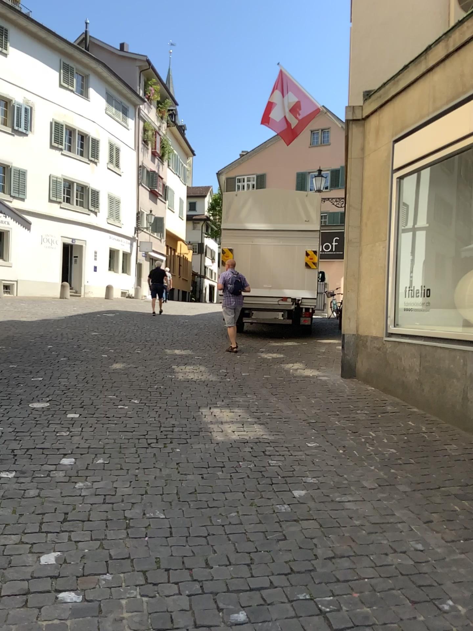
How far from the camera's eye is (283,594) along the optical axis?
234 centimetres

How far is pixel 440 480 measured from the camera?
3713 mm

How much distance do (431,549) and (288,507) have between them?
0.84 m

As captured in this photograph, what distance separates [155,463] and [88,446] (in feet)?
2.08

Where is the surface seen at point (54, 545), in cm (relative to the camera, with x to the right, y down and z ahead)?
(-92, 116, 263)

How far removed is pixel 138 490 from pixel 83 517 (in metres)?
0.46

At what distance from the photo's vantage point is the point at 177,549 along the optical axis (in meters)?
2.67

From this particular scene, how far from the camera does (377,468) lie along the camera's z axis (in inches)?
154

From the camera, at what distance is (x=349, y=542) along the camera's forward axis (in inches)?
112

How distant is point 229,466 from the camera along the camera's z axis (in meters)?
3.85

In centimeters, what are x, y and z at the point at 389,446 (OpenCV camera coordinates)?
(128, 111, 441)

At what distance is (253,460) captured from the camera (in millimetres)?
3973

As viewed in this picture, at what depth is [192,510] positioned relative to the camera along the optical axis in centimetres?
311

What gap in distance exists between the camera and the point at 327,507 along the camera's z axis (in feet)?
10.7

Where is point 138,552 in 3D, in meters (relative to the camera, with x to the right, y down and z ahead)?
(-0.50, 1.19, 2.62)
